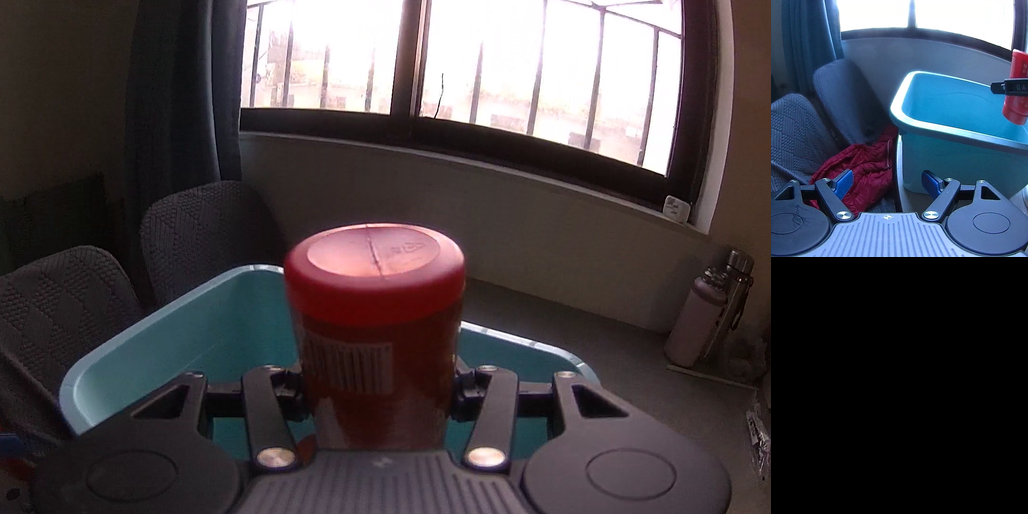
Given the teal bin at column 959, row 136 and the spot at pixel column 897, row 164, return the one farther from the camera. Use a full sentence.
Of the teal bin at column 959, row 136 and the spot at pixel column 897, row 164, the camera is farther from the spot at pixel column 897, row 164.
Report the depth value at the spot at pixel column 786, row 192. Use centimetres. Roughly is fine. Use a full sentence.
The z-distance from the camera to the spot at pixel column 786, row 192 is 7 cm.
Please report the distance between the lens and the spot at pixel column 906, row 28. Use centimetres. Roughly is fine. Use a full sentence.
From the viewpoint of this photo, the spot at pixel column 906, row 28 is 73 cm away.
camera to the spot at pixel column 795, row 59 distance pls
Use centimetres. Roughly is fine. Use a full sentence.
From where the picture was taken, the spot at pixel column 795, row 59 is about 63 cm away.
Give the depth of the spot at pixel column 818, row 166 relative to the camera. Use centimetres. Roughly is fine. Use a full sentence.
The spot at pixel column 818, row 166 lies at roughly 54 cm from the camera.
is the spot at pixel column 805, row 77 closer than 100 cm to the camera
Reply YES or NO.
YES
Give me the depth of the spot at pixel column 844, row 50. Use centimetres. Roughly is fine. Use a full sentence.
The camera is separated from the spot at pixel column 844, row 50 by 78 cm.
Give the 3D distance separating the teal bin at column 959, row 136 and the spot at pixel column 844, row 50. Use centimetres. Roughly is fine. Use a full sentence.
The teal bin at column 959, row 136 and the spot at pixel column 844, row 50 sit about 88 cm from each other.
